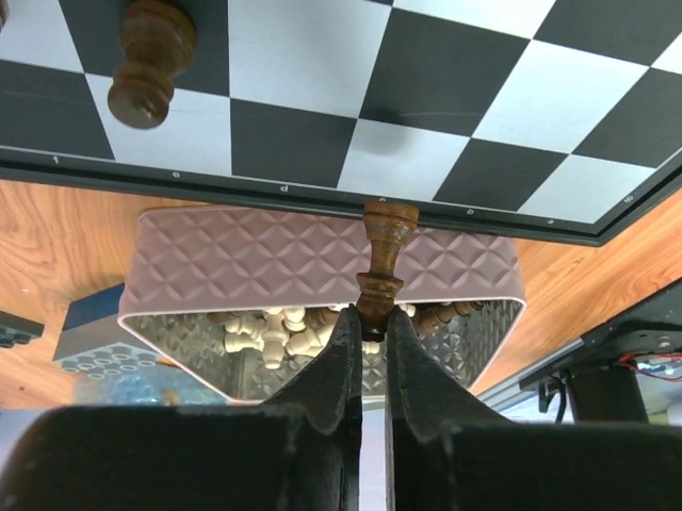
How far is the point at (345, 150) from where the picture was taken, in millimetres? 146
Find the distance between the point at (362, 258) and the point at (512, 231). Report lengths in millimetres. 62
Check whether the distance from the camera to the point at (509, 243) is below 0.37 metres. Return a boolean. True
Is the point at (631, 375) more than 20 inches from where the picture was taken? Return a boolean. False
